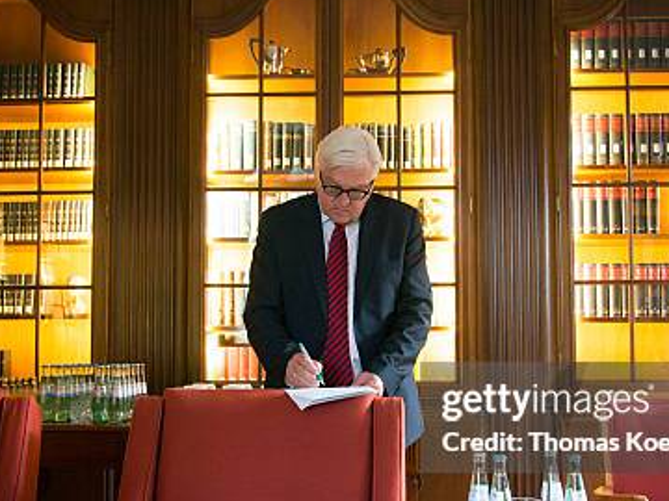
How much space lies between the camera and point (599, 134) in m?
4.38

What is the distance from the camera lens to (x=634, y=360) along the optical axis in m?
4.22

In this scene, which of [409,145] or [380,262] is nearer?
[380,262]

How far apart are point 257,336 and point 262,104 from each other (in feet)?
6.62

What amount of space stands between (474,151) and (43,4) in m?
2.33

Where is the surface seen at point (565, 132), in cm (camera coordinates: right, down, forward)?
(113, -57, 433)

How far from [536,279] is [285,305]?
183 centimetres

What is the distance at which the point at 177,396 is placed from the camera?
213cm

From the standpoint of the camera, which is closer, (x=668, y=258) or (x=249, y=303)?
(x=249, y=303)

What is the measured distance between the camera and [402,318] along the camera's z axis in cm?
277

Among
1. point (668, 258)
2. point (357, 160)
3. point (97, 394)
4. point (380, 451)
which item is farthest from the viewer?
point (668, 258)

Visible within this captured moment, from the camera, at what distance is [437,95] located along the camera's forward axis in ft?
14.5

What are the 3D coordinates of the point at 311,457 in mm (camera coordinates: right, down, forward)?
(-54, 485, 2030)

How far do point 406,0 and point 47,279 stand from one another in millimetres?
2290

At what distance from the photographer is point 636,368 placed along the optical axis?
422 centimetres

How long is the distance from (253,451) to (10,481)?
22.6 inches

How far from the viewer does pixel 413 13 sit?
4.42 metres

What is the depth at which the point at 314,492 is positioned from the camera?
2.00 meters

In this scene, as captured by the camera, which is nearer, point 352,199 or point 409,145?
point 352,199

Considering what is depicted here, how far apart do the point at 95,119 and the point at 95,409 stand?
67.5 inches

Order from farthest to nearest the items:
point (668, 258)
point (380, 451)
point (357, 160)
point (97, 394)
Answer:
point (668, 258) → point (97, 394) → point (357, 160) → point (380, 451)

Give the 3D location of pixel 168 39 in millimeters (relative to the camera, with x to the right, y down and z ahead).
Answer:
(-847, -1072, 4495)

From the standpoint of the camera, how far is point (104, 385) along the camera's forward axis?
341 cm
